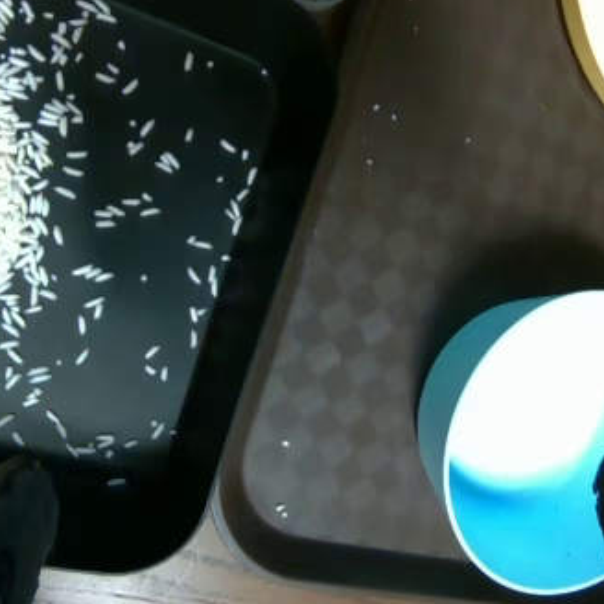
<question>hmm, the black tray @ (262, 179)... left of my hand or right?</question>
<answer>left</answer>
<question>How much more forward travel do the fingers need to be level with the black tray @ (262, 179) in metres?</question>
<answer>around 0.145 metres</answer>
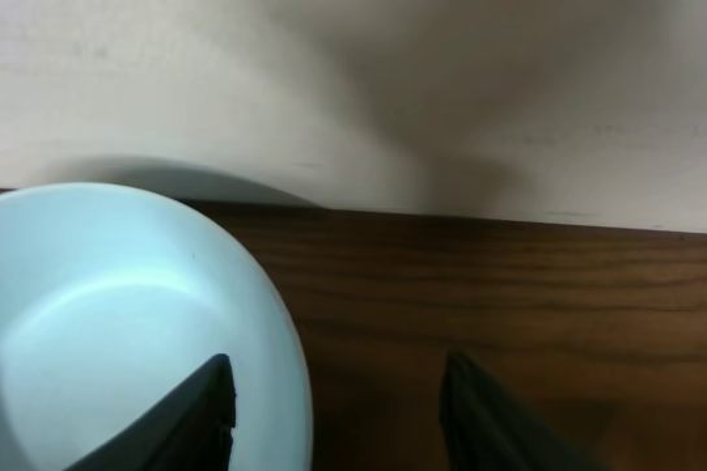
<question>hmm, the round light blue bowl @ (85, 340)... left of my hand or right?</question>
<answer>left</answer>
<question>How much more forward travel do the fingers need to be level with the round light blue bowl @ (85, 340) in metres?</question>
<answer>around 0.041 metres</answer>
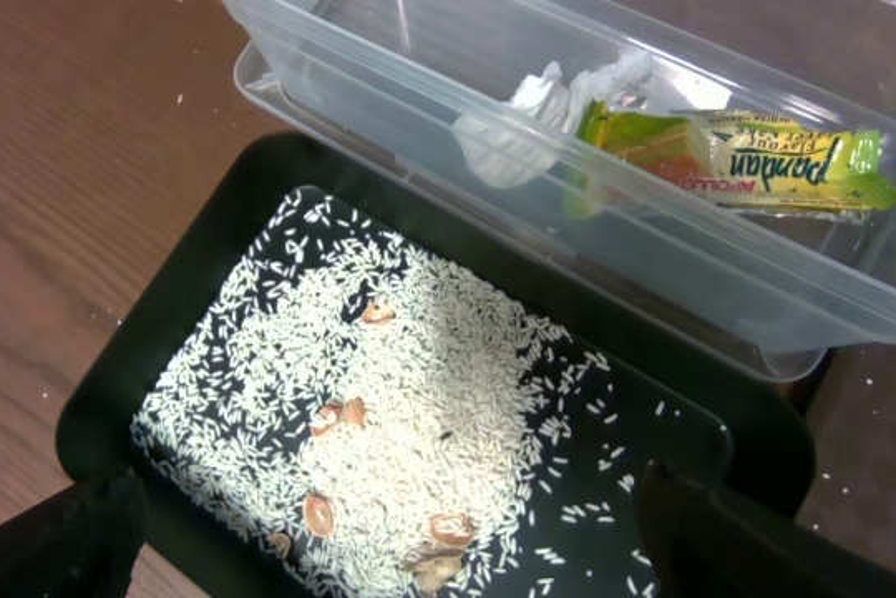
<question>hmm, the black tray @ (105, 396)... left of my hand or right?</question>
<answer>left</answer>
<question>How much more forward travel do the fingers need to be level with the black tray @ (105, 396) in metres?</question>
<answer>around 0.137 metres</answer>
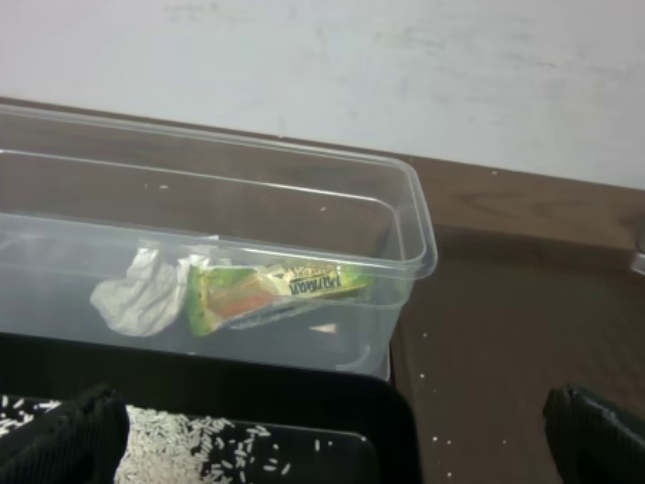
<question>hmm, the snack wrapper @ (274, 291)... left of my hand or right?</question>
<answer>left</answer>
<question>How much more forward travel do the fingers need to be level with the snack wrapper @ (274, 291) in metres?</question>
<answer>around 0.139 metres</answer>
